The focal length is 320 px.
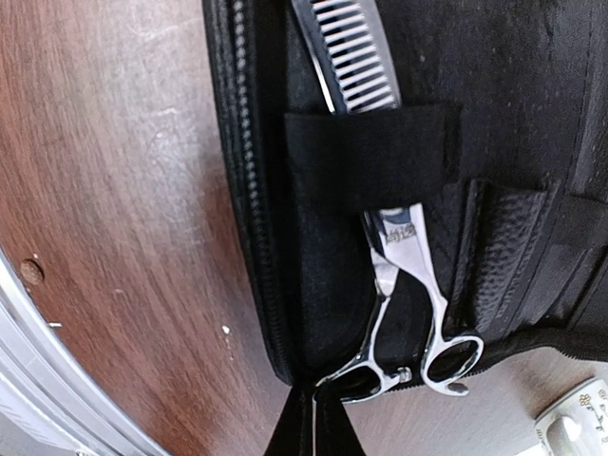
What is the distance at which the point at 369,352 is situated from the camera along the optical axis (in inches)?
3.31

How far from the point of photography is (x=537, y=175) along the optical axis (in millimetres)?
68

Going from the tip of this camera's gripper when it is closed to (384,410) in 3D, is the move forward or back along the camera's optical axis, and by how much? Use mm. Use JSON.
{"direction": "forward", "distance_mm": 49}

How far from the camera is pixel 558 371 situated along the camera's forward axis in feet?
0.539

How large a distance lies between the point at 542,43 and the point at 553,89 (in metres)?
0.012

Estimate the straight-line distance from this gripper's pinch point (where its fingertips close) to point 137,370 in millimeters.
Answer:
71

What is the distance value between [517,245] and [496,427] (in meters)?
0.237

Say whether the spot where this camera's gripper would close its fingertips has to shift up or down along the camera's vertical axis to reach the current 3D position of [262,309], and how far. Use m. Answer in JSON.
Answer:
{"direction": "up", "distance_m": 0.034}

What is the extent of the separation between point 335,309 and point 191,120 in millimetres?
58

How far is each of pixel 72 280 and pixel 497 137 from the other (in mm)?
123

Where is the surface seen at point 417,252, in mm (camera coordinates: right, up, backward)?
(24, -6, -68)

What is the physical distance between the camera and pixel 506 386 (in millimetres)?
154

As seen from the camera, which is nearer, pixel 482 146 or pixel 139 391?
pixel 482 146

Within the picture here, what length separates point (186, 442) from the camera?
0.148 meters

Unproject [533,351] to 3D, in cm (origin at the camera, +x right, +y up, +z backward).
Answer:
(12.1, -6.8, -13.6)

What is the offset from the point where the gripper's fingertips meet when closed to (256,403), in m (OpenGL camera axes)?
(-0.024, -0.022, -0.032)

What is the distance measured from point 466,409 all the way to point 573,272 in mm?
123

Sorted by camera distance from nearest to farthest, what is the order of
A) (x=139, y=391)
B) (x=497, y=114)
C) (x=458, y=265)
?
(x=497, y=114) → (x=458, y=265) → (x=139, y=391)

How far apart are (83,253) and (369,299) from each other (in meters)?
0.081

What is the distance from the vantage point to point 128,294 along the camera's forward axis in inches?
3.35

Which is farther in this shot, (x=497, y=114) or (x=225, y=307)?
(x=225, y=307)

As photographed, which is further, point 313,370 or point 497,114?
point 313,370

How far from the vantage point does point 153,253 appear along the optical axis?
78mm

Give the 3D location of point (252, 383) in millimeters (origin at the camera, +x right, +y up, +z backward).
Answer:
(-22, -61, -114)

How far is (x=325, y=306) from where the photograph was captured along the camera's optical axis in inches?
3.20

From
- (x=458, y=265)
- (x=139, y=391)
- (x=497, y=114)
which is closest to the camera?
(x=497, y=114)

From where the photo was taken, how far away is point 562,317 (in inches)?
3.98
